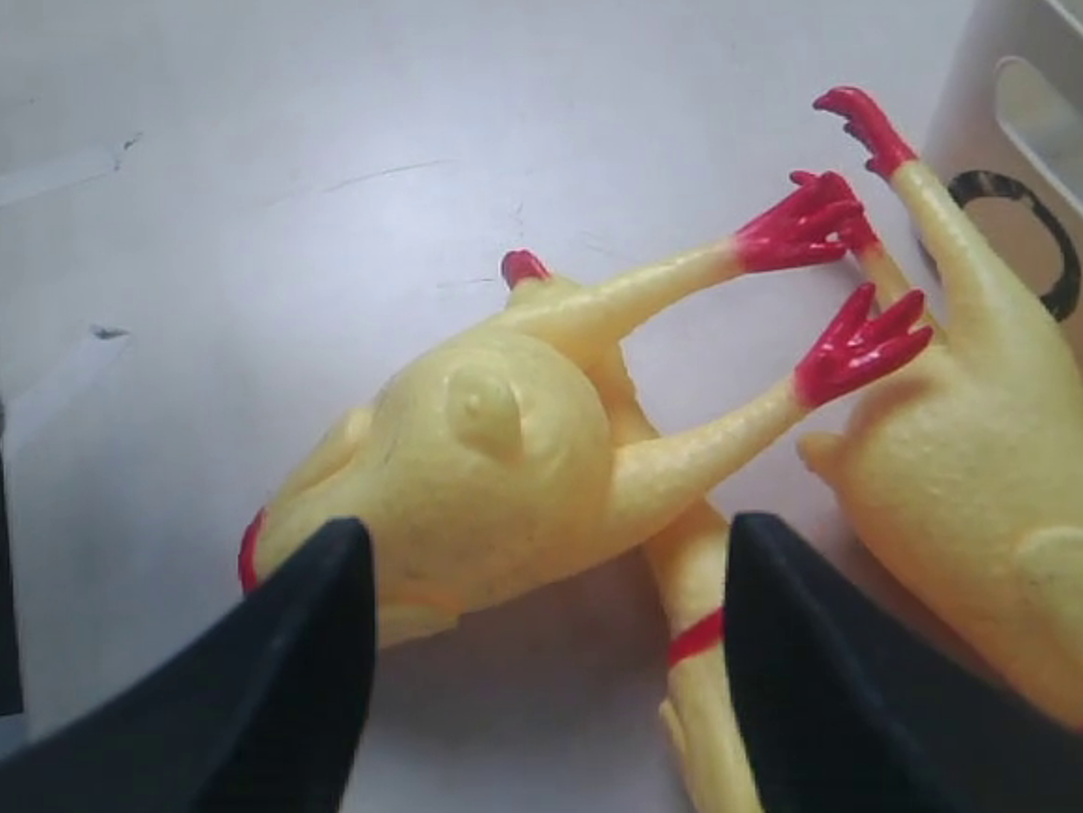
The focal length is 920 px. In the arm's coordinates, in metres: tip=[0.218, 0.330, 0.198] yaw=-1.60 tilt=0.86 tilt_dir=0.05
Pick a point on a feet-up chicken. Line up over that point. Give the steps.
Feet-up chicken: pixel (971, 469)
Where the gripper would land: (585, 741)
Offset right in the image ≈ 0.113 m
Offset up in the image ≈ 0.066 m
Image right, in the arm's axes = (cos(yaw), sin(yaw)) = (cos(-1.60), sin(-1.60)) = (-0.029, -1.000)
Image up, in the arm's axes = (-sin(yaw), cos(yaw)) = (1.000, -0.029)
Move = offset right * image right + offset up * image up = 0.113 * (-0.029, -1.000) + 0.066 * (1.000, -0.029) = (0.063, -0.115) m
New position = tip + move = (0.218, 0.330) + (0.063, -0.115) = (0.281, 0.215) m
Distance to move = sqrt(0.063^2 + (-0.115)^2) = 0.131 m
Lined up already (within 0.02 m)? 0.131 >= 0.02, so no
